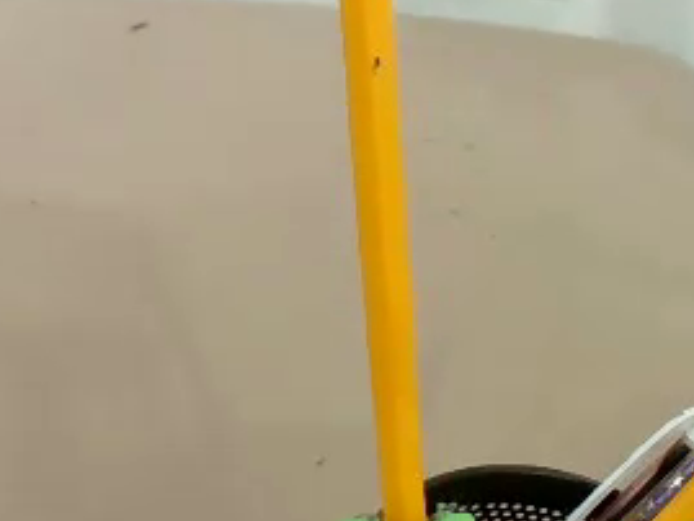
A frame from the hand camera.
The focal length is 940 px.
Quick check: how far is the whitish pen at (630, 493) from the spot at pixel (138, 473)?
=> 17.4 cm
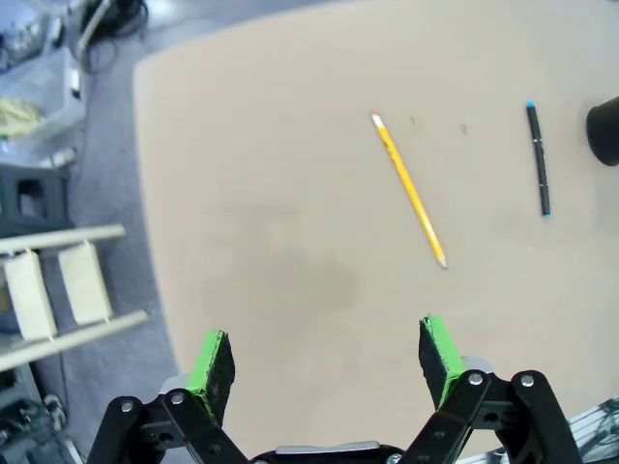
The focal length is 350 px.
Quick check: how far is the pencil at (408, 189) from the pen at (539, 159)?
=> 16.3 cm
